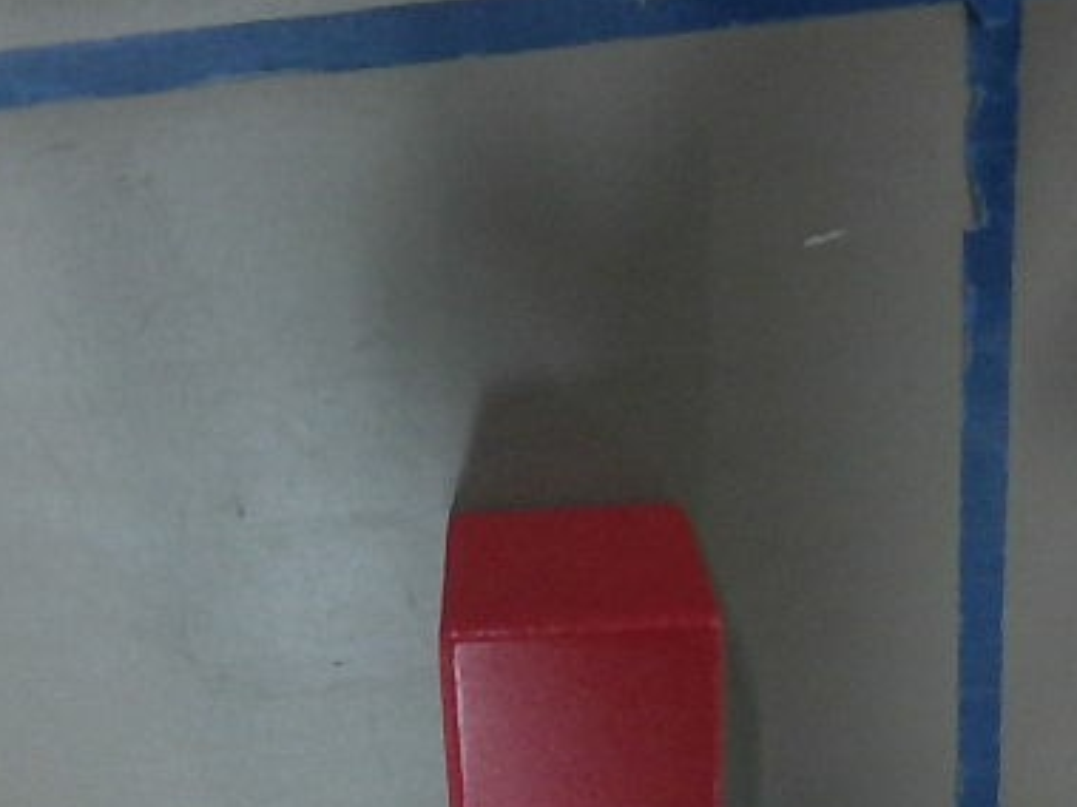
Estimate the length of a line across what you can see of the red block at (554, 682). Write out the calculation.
Actual size ≈ 4.8 cm
Edge pixels: (441, 687), (725, 676)
Size in the image = √((725 - 441)² + (687 - 676)²) = 284 px
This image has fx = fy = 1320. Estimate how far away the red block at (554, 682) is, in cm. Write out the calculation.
Distance from the camera = focal length · actual size / size in the image = 1320 · 4.8 / 284 = 22.3 cm
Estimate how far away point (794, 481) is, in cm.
26.6
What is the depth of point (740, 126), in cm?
23.9
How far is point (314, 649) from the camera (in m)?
0.275
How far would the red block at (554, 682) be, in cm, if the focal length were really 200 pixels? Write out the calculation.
Distance from the camera = focal length · actual size / size in the image = 200 · 4.8 / 284 = 3.4 cm
